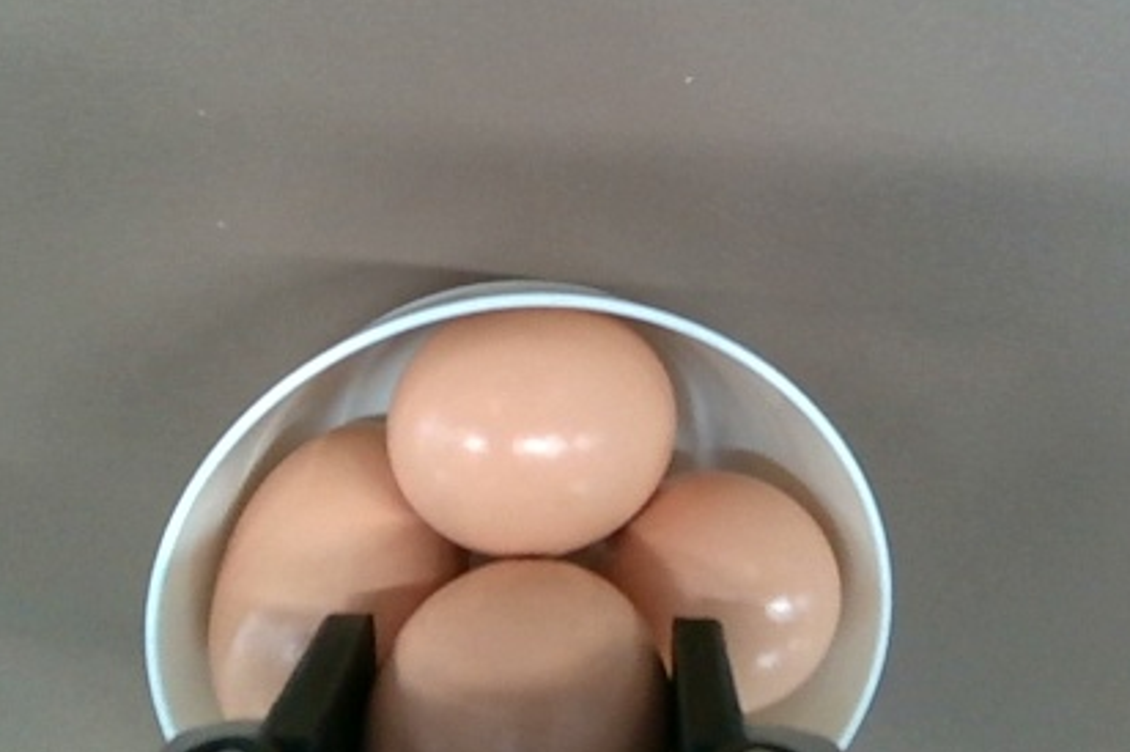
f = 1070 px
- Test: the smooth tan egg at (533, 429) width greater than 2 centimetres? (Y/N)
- Y
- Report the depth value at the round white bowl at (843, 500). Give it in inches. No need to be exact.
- About 7 inches from the camera.
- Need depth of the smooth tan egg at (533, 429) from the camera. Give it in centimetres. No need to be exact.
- Roughly 15 centimetres from the viewpoint.
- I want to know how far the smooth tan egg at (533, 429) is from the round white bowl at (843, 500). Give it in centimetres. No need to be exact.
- ~6 centimetres
